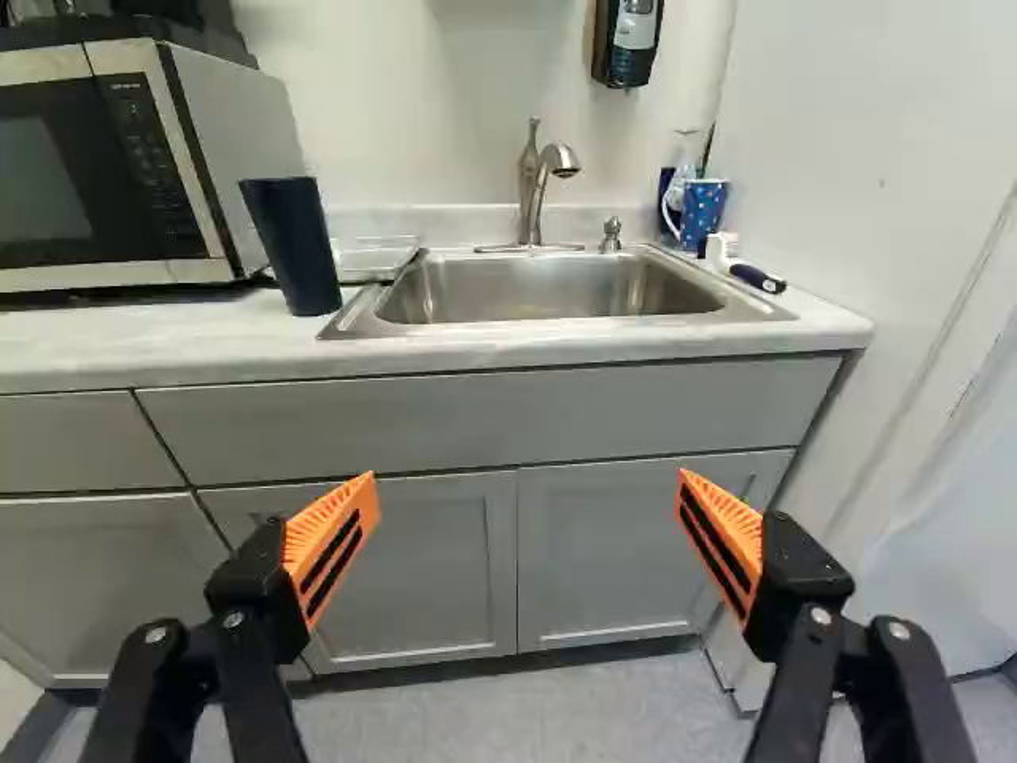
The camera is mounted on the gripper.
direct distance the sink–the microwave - 713 mm.
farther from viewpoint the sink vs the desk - The sink.
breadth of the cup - 81 mm.
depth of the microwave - 480 mm.
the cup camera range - 492 mm.
